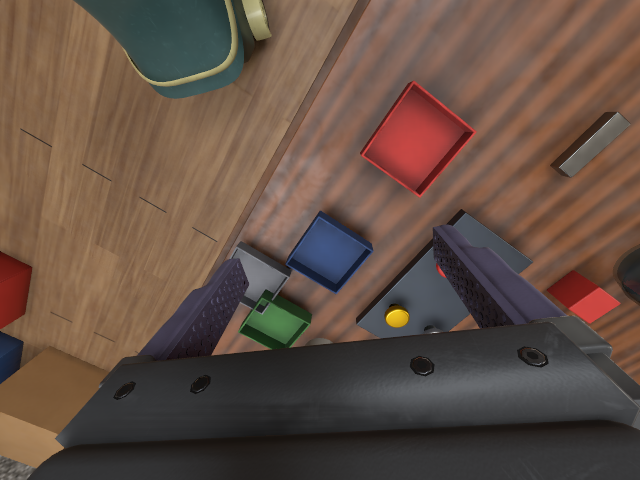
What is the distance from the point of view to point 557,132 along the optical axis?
13.46 inches

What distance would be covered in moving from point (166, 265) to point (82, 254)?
477 mm

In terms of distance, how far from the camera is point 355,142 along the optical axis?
36.6 cm

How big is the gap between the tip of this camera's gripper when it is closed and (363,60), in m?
0.294

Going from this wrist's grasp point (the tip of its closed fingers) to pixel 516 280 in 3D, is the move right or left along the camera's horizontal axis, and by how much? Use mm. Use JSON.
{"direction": "right", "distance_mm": 59}

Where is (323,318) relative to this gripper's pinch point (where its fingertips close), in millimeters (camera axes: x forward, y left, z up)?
(353, 1, -142)

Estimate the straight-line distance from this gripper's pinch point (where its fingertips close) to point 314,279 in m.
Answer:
0.279

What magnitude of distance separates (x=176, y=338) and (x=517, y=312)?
117 millimetres

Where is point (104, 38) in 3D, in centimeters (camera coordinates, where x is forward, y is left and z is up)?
(100.2, 83.0, 77.6)

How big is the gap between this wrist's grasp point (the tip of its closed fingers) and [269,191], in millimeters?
281

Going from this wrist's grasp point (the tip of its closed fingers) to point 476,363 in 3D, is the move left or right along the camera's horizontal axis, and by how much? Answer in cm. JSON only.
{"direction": "right", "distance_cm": 2.3}

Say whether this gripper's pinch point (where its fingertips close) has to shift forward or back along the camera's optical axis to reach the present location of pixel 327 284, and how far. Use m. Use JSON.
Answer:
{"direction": "forward", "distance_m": 0.284}

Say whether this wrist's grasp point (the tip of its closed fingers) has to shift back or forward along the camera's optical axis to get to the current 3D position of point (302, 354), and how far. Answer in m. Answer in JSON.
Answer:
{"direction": "back", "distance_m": 0.089}

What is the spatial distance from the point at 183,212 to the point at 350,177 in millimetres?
1157

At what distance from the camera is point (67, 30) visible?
100.0 cm

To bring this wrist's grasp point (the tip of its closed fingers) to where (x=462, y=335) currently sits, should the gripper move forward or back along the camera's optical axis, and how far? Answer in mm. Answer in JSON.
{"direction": "back", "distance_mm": 94}

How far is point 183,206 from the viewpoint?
1276mm

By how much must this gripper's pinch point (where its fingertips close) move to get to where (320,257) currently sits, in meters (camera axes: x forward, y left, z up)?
(0.281, 0.007, -0.019)

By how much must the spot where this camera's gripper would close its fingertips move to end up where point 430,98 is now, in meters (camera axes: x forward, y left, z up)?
(0.155, -0.122, 0.177)

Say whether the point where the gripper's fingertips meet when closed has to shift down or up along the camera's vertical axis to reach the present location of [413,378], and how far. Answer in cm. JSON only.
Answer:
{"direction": "down", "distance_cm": 1.7}
